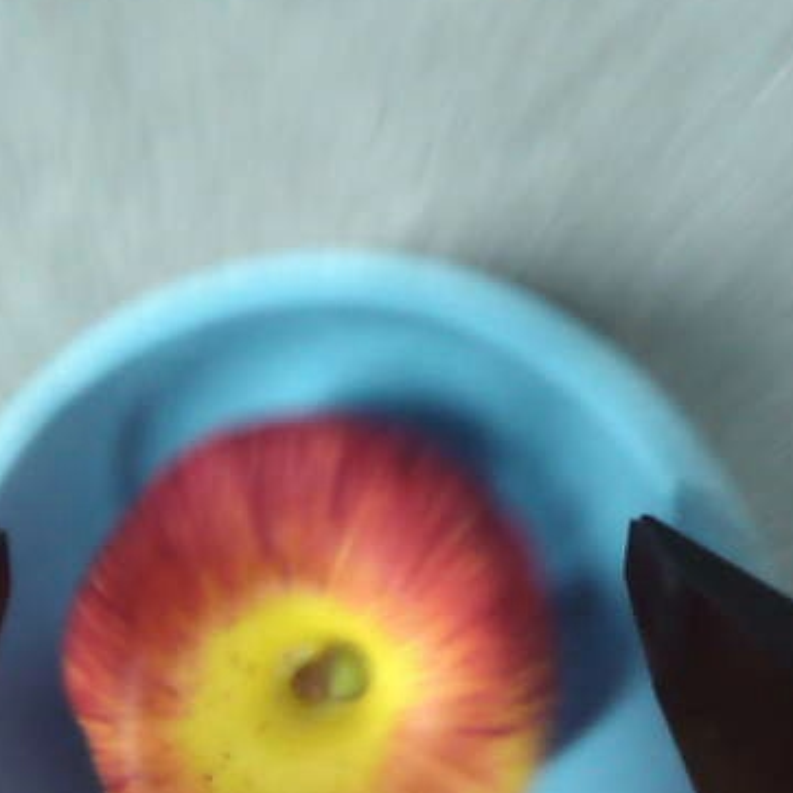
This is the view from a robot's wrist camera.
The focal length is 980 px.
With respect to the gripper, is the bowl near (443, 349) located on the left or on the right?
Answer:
Right
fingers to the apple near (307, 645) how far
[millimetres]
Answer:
12 mm
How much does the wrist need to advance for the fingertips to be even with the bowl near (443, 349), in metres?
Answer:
0.046 m
